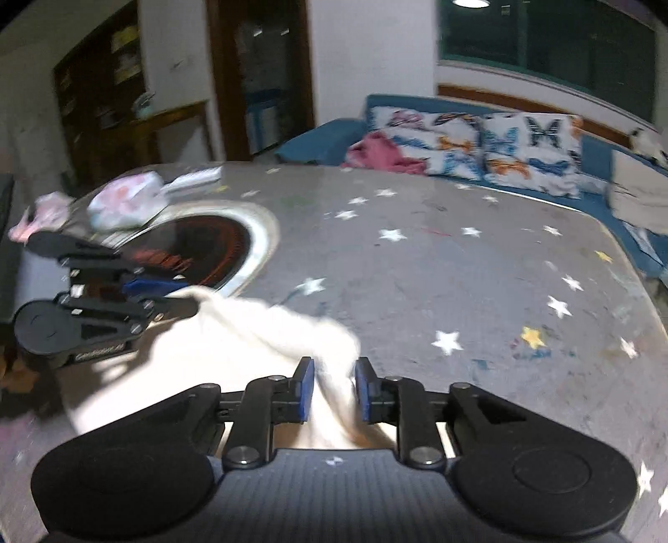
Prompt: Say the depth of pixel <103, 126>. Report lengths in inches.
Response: 103.5

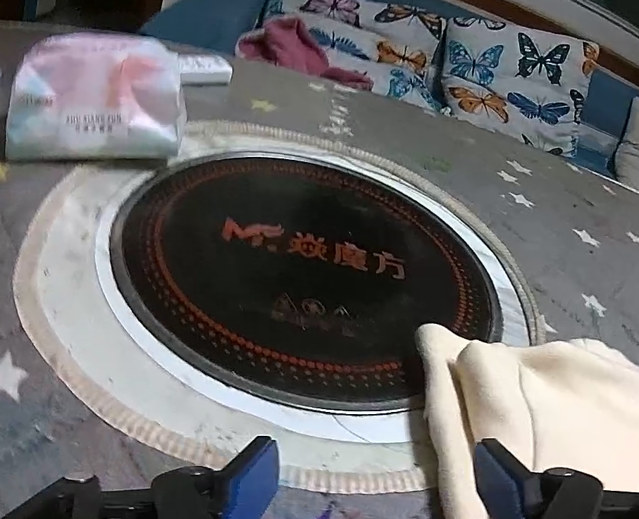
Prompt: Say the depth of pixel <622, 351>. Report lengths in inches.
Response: 11.8

